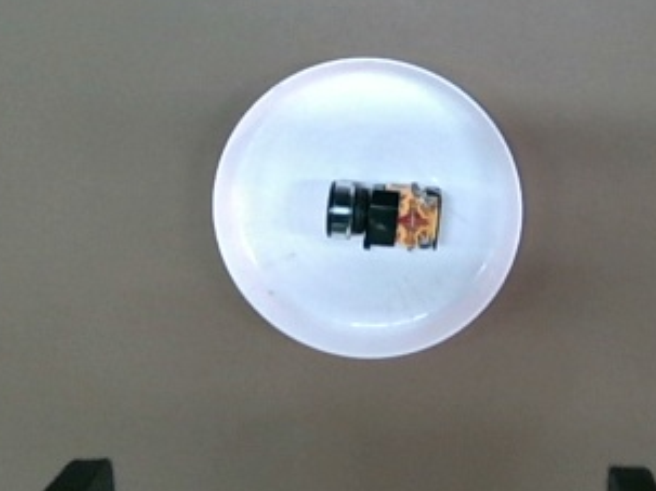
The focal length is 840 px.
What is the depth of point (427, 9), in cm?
49.2
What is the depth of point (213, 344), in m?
0.54
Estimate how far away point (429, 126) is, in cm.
50.4
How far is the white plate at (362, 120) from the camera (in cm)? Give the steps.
Physical size ≈ 18.4 cm
Edges: (213, 208), (520, 208)
Size in the image = 520 - 213 = 307 px
Distance = focal length · physical size / size in the image = 840 · 18.4 / 307 = 50.3 cm
